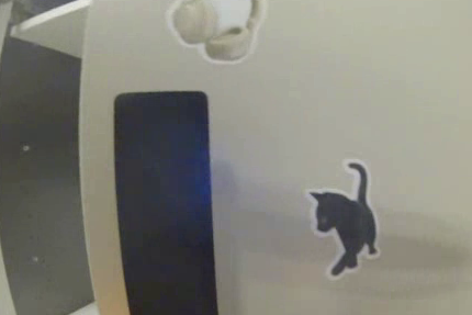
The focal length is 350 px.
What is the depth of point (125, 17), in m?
0.135
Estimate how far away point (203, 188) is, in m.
0.111
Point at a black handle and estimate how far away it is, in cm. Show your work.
Position in the image: (166, 251)
Edge pixels: (122, 261), (214, 256)
Size in the image = √((214 − 122)² + (261 − 256)²) = 92 px
Actual size ≈ 3.0 cm
Distance from the camera = focal length × actual size ÷ size in the image = 350 × 3.0 ÷ 92 = 11.4 cm
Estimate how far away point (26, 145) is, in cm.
38.1
